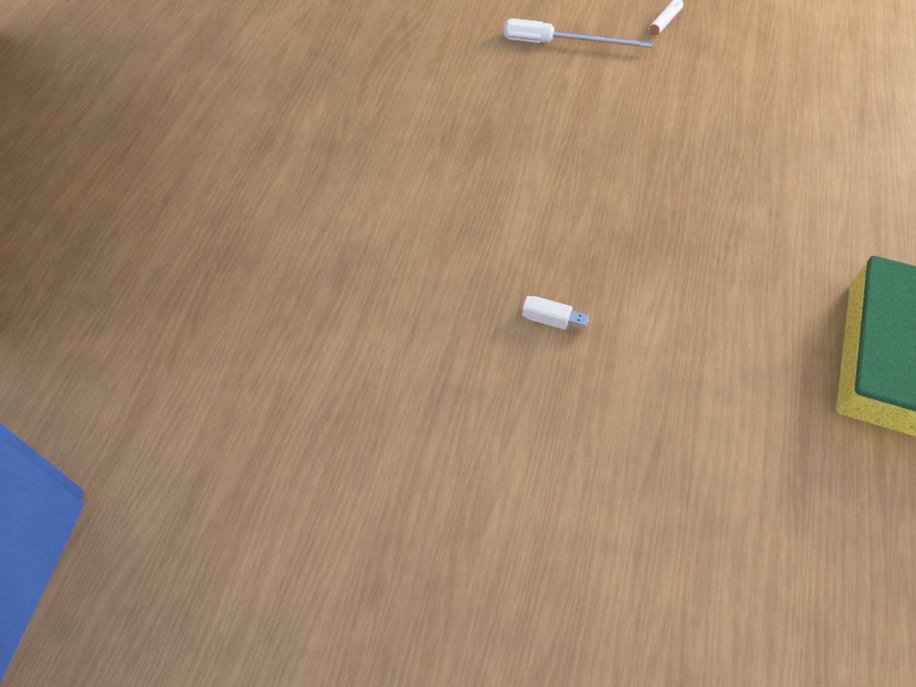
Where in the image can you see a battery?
(665, 17)

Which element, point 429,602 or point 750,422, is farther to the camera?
point 750,422

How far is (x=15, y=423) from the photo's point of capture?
0.460m

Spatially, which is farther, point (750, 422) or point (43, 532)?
point (750, 422)

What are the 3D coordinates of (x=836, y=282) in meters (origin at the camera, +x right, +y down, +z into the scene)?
(0.258, -0.042, 0.510)

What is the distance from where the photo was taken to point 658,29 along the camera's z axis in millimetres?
641

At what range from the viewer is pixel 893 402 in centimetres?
42.9

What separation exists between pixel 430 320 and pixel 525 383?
77 mm

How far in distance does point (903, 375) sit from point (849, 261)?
0.371ft

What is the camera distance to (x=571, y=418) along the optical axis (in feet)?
1.504

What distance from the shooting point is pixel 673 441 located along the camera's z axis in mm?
450

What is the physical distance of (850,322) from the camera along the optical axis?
48.2 cm

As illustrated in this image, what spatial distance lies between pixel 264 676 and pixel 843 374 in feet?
1.246

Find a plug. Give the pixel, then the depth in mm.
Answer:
[553, 313], 483 mm

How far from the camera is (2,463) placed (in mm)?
358

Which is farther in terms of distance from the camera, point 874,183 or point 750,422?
point 874,183

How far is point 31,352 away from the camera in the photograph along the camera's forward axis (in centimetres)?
48.6

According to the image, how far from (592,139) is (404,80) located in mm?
165

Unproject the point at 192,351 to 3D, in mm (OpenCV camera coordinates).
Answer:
(-172, 6, 485)
